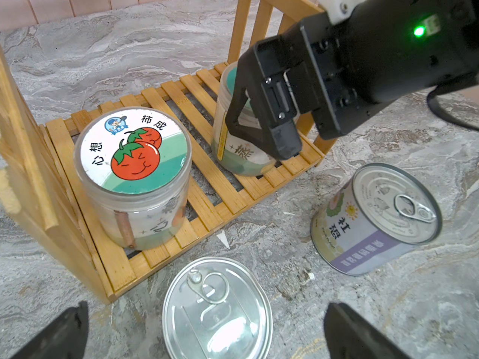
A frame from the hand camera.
[INFO] the tomato jar located at (133, 148) observed depth: 18.0 centimeters
[INFO] the tomato jar located at (133, 148) width (real): 7.5 centimeters
[INFO] max dimension of the tomato jar located at (133, 148): 11.0 centimeters
[INFO] the purple-labelled can depth estimate: 20.6 centimeters
